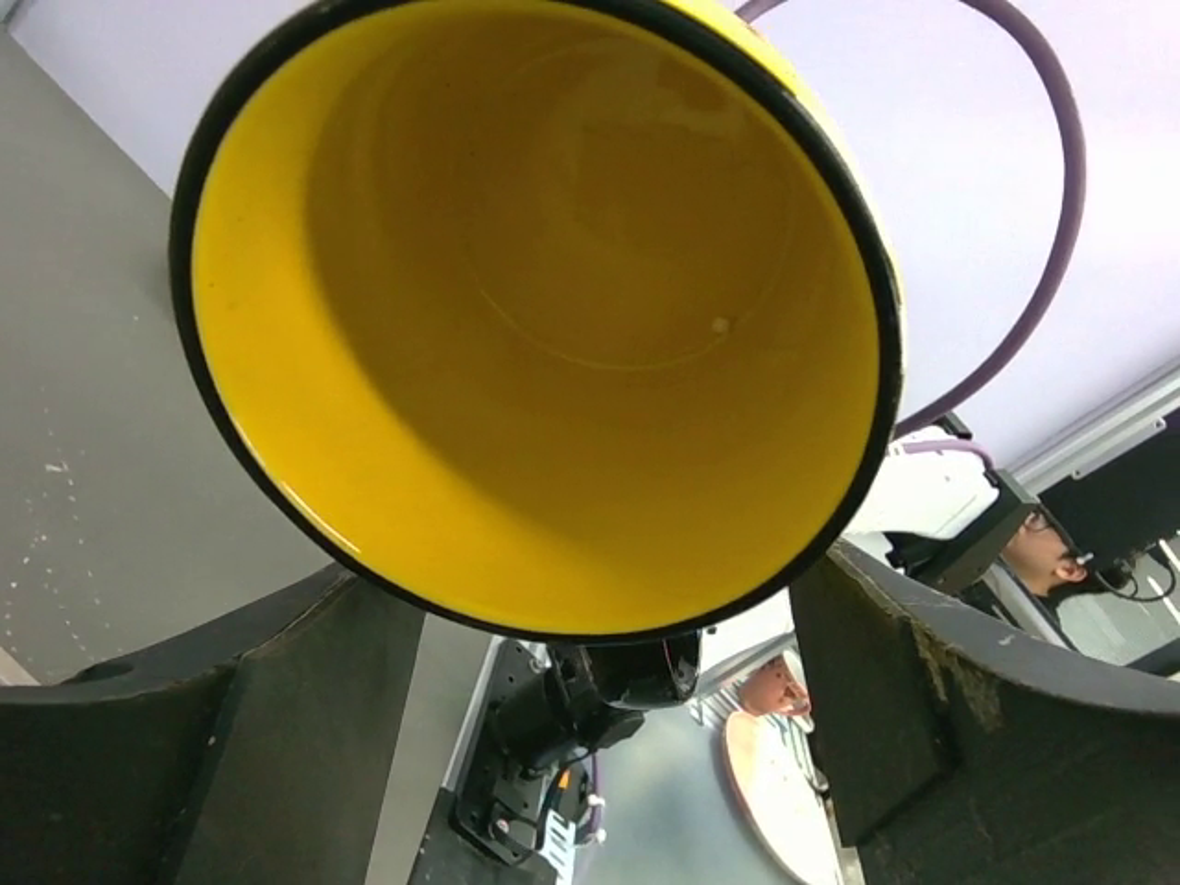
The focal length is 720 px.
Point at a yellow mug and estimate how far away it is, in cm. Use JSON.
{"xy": [535, 284], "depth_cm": 16.0}
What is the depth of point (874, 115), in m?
0.670
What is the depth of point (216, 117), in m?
0.079
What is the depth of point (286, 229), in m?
0.102
